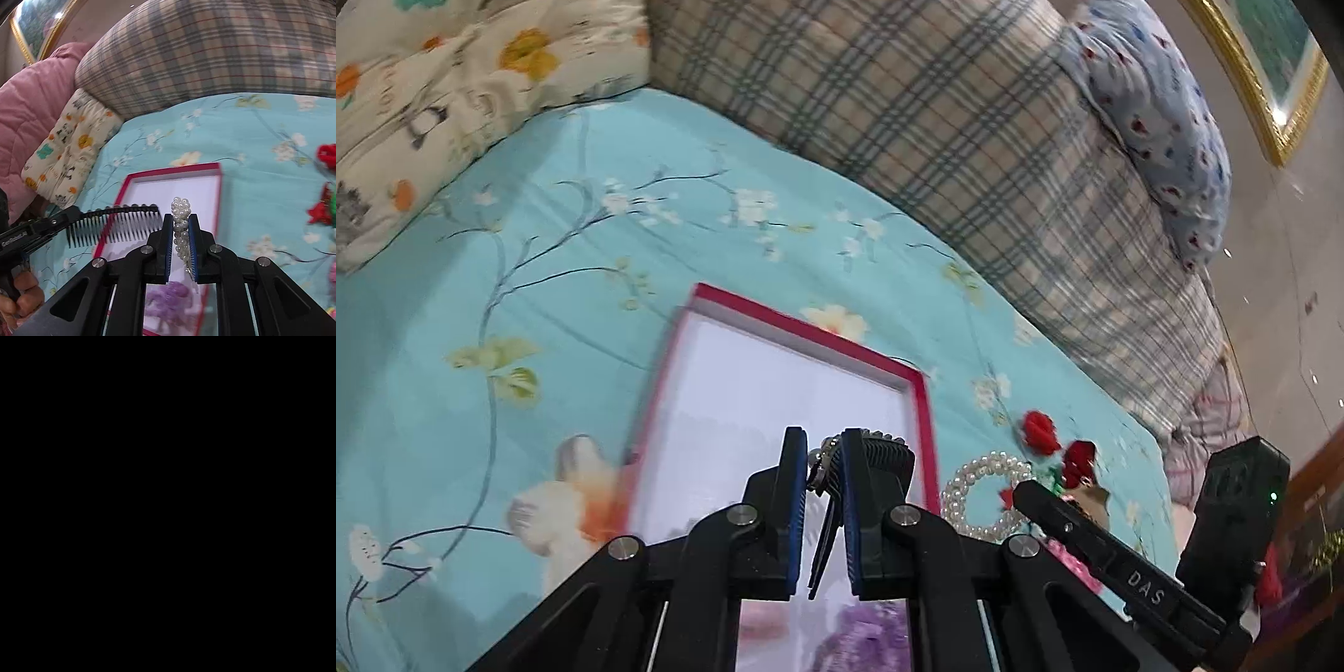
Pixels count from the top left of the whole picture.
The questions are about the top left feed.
1. From the camera, how far is the purple scrunchie at pixel (169, 300) (centimetres)? Reply in plain English.
The purple scrunchie at pixel (169, 300) has a depth from the camera of 14.5 cm.
2. How much farther away does the cartoon cushion at pixel (72, 147) sit than the plaid pillow at pixel (227, 59) (centimetres)? Reply in plain English.
In this image, the cartoon cushion at pixel (72, 147) is behind the plaid pillow at pixel (227, 59) by roughly 24.8 cm.
3. Range to pixel (87, 97) (centimetres)? Reply in plain English.
The range from the camera to pixel (87, 97) is 54.7 cm.
4. Depth reading at pixel (86, 195) (centimetres)? Reply in plain English.
From where the picture was taken, pixel (86, 195) is about 45.5 cm away.
5. distance camera pixel (132, 180)
Measure in centimetres. Reply in plain English.
From the viewpoint of this photo, pixel (132, 180) is 36.9 cm away.
6. depth from camera for pixel (90, 179)
Measure in centimetres. Reply in plain English.
Pixel (90, 179) lies at roughly 50.7 cm from the camera.
